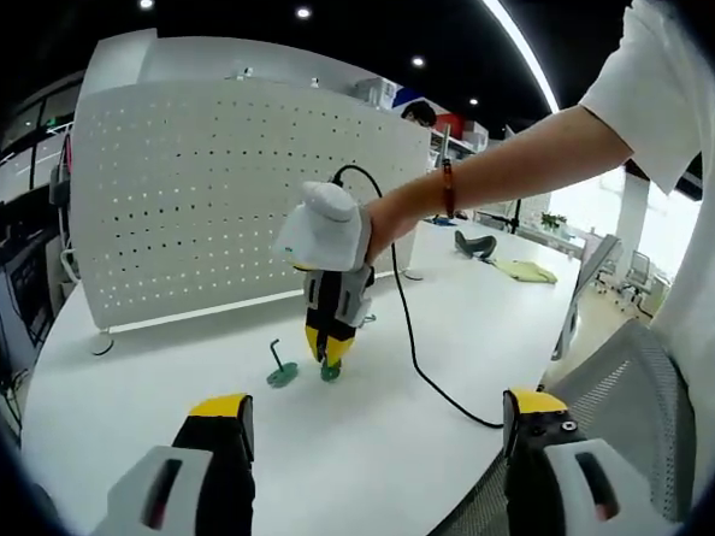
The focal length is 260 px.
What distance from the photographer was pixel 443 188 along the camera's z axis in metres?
0.24

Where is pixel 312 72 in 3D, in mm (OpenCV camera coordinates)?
(-589, -2364, 2391)

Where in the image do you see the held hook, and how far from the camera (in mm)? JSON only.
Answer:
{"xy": [331, 372], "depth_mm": 283}

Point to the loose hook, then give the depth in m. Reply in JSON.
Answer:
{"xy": [279, 372], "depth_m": 0.279}

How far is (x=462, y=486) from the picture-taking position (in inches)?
6.05

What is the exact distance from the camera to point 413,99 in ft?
11.41

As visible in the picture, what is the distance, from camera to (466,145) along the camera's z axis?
3880 millimetres

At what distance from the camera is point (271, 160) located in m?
0.36

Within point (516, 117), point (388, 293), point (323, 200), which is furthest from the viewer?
point (516, 117)

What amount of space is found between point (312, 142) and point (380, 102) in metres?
2.80

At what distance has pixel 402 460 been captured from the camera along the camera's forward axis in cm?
18.7

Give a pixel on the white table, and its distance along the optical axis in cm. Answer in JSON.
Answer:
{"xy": [379, 426], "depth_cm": 22.6}

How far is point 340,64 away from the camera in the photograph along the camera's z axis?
2.54 m

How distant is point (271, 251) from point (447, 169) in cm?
30.9

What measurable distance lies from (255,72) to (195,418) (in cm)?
311.2

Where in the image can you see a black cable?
(418,366)

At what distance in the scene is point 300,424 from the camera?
0.22m

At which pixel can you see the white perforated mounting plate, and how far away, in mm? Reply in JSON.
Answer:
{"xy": [223, 199], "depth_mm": 335}

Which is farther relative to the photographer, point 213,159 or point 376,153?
point 376,153

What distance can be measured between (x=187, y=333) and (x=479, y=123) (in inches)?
231.08

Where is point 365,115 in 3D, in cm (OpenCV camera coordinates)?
(1.1, -29.1, 42.2)

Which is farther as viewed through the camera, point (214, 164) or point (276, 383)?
point (214, 164)
